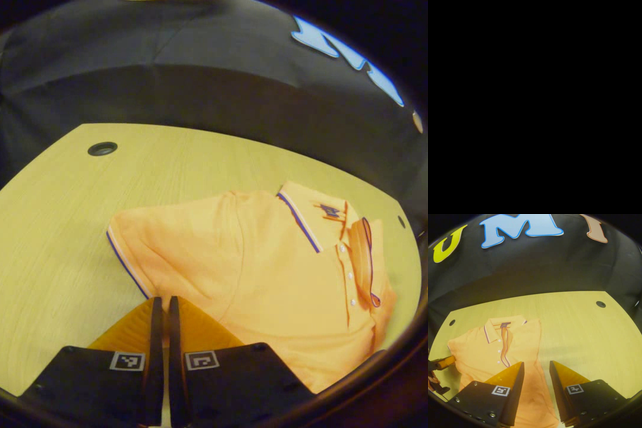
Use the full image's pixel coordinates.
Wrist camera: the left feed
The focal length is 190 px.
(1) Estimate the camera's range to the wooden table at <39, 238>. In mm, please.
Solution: Maybe 146 mm.
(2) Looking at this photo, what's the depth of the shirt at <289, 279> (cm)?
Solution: Maybe 19.0 cm.
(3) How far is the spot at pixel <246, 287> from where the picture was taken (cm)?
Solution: I'd say 17.0 cm.
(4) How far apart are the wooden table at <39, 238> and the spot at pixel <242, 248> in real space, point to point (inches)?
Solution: 9.0 in
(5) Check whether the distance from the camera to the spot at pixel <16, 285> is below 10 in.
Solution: Yes
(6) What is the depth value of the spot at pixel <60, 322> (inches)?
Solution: 3.9 in.
